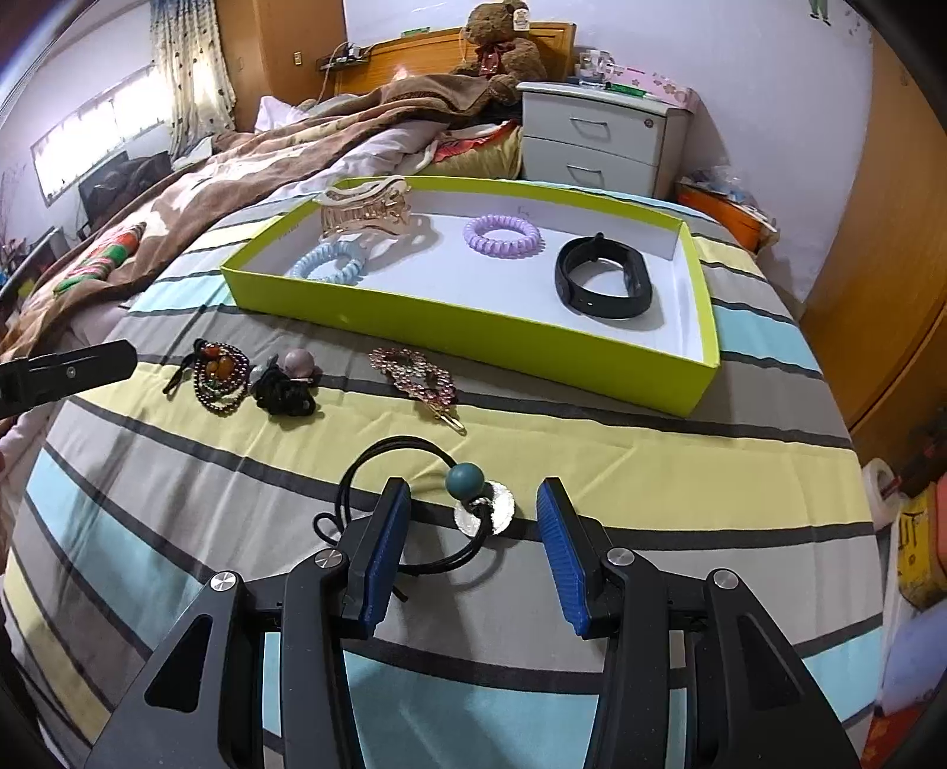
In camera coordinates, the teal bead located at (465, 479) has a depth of five inches.
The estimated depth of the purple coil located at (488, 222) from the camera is nine inches.
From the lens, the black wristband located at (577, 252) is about eight inches away.
